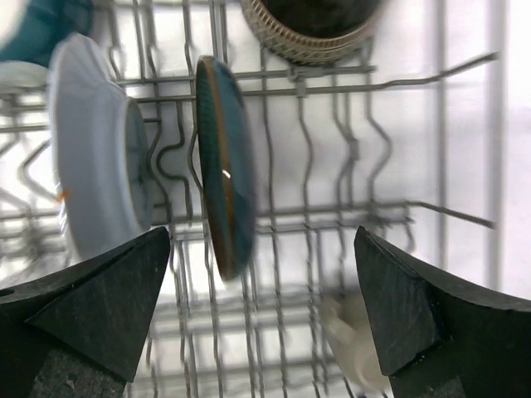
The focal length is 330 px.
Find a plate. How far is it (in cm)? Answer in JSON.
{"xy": [226, 151], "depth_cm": 14.1}
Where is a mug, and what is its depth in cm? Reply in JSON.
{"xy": [34, 25], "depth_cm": 20.4}
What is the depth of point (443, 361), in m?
0.072
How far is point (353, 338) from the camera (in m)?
0.240
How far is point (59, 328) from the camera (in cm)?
7.5
